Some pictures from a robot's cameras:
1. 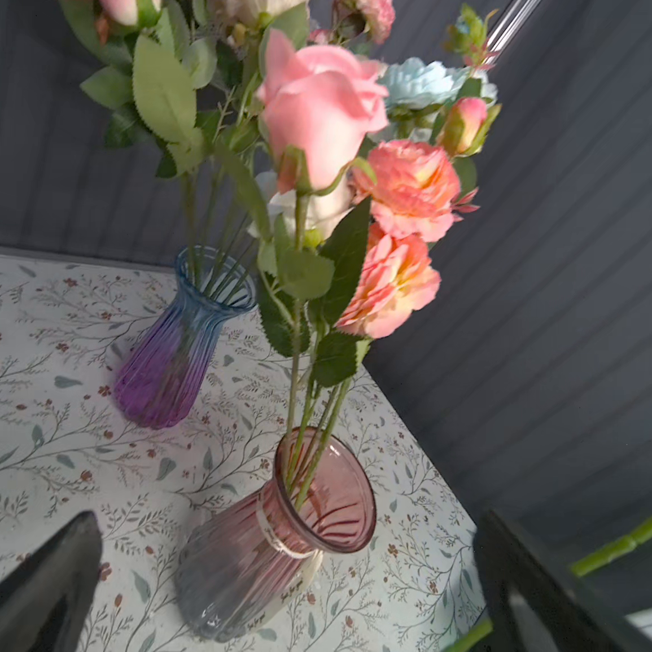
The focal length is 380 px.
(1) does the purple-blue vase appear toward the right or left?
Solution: left
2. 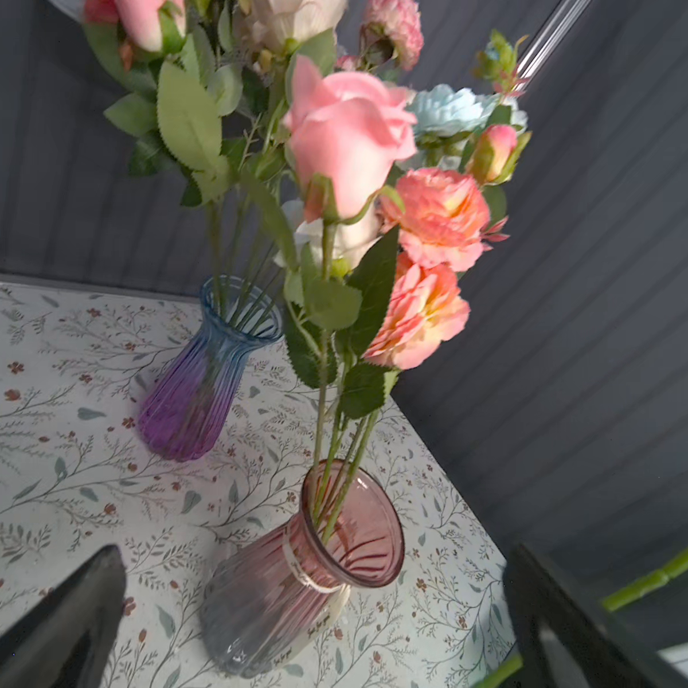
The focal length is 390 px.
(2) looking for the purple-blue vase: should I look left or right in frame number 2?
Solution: left
